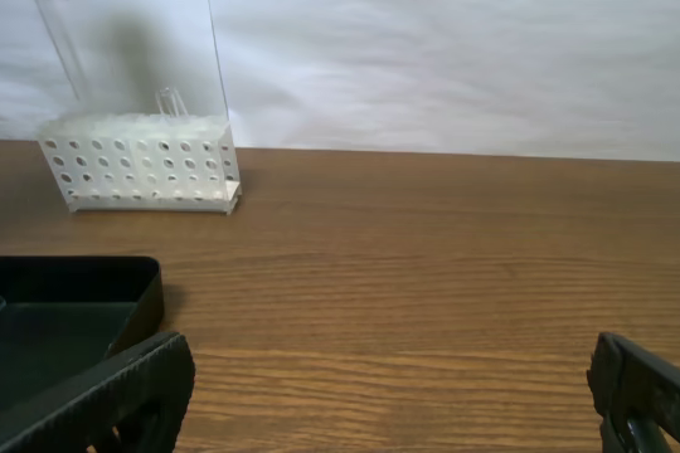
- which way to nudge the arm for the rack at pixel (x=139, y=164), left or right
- Hmm, left.
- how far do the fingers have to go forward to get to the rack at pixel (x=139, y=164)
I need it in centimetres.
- Still 33.6 centimetres.
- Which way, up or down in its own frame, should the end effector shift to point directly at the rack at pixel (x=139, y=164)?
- Go down.
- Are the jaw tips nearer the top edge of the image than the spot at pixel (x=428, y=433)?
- Yes.
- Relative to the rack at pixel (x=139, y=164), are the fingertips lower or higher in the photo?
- The fingertips are lower in the photo.
